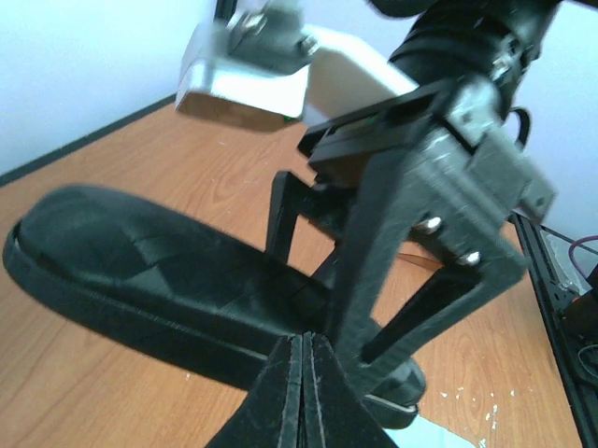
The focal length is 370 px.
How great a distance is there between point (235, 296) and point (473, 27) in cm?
13.1

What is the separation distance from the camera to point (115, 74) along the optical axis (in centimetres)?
54.2

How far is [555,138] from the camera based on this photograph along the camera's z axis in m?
0.689

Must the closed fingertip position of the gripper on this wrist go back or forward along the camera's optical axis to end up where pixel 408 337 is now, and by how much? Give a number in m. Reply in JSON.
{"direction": "forward", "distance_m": 0.021}

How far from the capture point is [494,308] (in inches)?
20.83

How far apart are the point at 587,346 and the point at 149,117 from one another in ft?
2.427

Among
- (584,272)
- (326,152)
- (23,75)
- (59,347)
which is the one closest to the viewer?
(326,152)

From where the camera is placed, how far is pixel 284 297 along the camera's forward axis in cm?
12.4

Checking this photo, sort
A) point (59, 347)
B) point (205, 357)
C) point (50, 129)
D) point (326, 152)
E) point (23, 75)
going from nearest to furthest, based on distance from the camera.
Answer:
point (205, 357) → point (326, 152) → point (59, 347) → point (23, 75) → point (50, 129)

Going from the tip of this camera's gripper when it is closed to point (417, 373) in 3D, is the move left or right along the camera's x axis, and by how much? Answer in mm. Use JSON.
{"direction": "right", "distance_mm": 43}

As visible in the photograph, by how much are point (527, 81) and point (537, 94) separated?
0.032 metres

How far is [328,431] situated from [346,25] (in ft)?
2.542

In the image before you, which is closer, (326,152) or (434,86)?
(434,86)

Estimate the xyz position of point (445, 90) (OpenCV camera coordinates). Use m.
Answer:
(0.045, -0.041, 0.109)

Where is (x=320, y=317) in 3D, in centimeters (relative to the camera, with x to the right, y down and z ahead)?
(0.9, 3.2, 12.6)

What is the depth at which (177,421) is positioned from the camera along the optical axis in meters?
0.289

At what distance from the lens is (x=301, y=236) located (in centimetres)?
50.1

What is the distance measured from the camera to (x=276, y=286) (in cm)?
12.6

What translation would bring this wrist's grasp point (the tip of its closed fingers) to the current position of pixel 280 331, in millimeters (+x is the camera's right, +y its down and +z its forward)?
(-6, -3, 15)

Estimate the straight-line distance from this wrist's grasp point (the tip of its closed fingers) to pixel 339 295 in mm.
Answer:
23

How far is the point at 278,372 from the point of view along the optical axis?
2.85 inches

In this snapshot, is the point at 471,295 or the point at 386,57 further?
the point at 386,57

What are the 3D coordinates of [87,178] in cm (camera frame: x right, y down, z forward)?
(-25.9, -5.8, 45.1)

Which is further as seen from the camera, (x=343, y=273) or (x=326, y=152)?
(x=326, y=152)

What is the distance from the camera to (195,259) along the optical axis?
0.116 m

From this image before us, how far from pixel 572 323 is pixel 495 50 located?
555 millimetres
